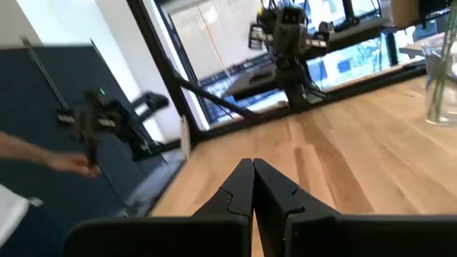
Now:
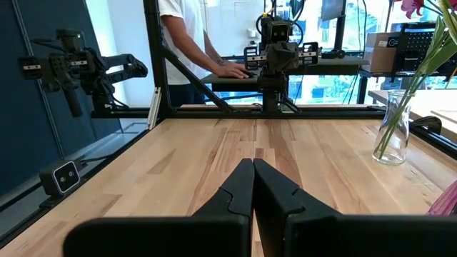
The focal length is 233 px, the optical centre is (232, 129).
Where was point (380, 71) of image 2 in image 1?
[407, 21]
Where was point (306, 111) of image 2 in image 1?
[336, 93]
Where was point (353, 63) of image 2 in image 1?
[371, 26]
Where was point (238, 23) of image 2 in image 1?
[241, 27]
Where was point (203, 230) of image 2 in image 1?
on the gripper
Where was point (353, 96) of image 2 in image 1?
[383, 57]
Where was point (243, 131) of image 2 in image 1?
[276, 135]
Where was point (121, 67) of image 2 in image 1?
[144, 105]
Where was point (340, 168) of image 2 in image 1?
[393, 145]
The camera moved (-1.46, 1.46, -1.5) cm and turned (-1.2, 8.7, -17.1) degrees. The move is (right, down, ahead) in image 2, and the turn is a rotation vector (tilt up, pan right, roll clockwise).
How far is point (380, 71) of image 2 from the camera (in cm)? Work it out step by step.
In image 1: (407, 21)
Lens distortion: small
With the camera's turn undone = (407, 21) rotated by (1.2, -8.7, 17.1) degrees = (380, 73)
Parallax in y = 73 - 71 = 2 px, too small to triangulate
Estimated depth: about 213.3 cm
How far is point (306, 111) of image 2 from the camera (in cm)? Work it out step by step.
In image 1: (336, 93)
Lens distortion: small
With the camera's turn undone = (336, 93) rotated by (1.2, -8.7, 17.1) degrees = (303, 116)
Parallax in y = 116 - 111 = 5 px, too small to triangulate
Estimated depth: about 78.3 cm
